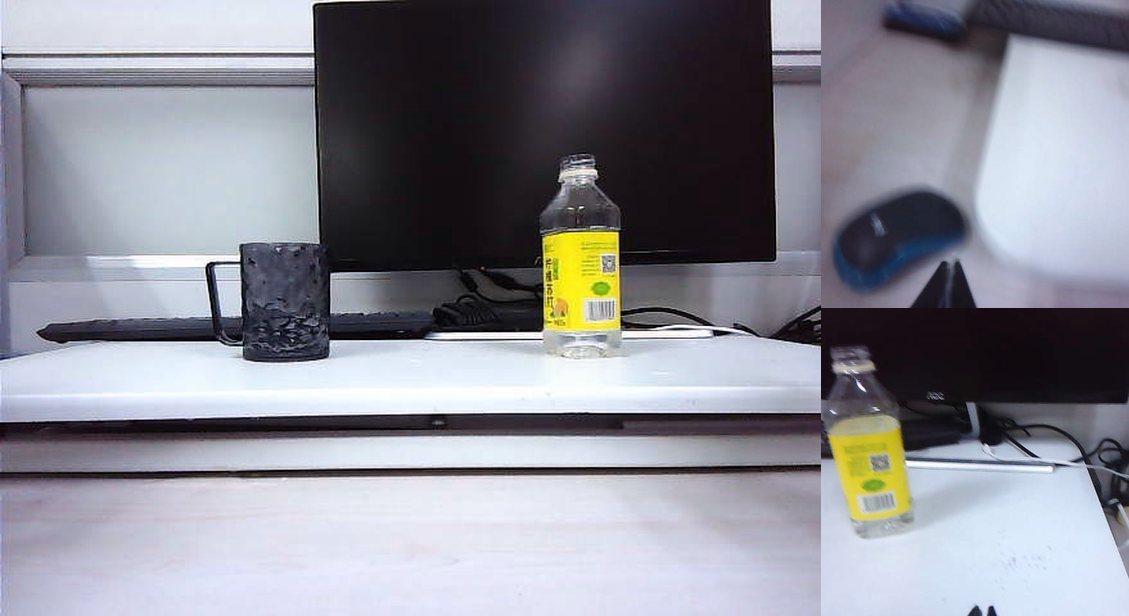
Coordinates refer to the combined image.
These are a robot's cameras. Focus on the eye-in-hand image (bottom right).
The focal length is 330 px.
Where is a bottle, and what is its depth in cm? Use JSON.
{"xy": [865, 447], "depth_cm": 28.2}
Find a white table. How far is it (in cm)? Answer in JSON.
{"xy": [1019, 549], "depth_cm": 30.8}
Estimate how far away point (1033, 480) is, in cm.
44.1
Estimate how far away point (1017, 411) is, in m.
0.587
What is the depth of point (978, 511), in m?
0.368
